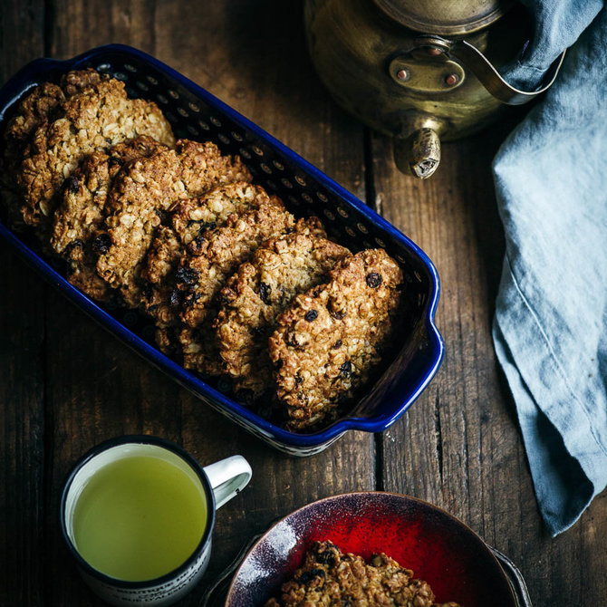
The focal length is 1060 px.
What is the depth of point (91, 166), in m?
0.553
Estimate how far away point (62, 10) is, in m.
0.670
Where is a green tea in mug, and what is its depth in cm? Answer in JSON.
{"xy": [139, 518], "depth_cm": 56.2}
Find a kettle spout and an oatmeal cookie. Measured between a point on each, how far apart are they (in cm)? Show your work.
Kettle spout: pixel (418, 153), depth ≈ 58.2 cm
Oatmeal cookie: pixel (334, 336), depth ≈ 53.8 cm
Difference across the image ≈ 11.0 cm
Depth difference = 58.2 - 53.8 = 4.4 cm
Total distance = √(difference across the image² + depth difference²) = √(11.0² + 4.4²) = 11.8 cm
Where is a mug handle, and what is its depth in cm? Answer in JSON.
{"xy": [228, 478], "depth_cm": 55.6}
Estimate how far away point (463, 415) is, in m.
0.632
